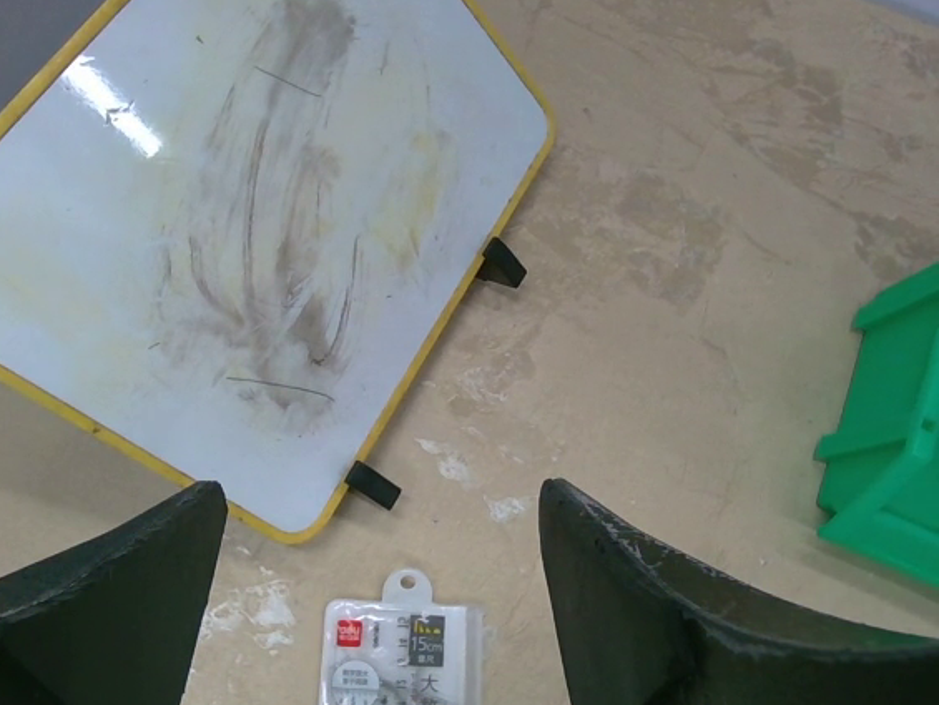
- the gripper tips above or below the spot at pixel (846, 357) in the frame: below
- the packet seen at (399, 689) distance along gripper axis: 2.5 cm
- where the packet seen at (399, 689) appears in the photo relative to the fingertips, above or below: below
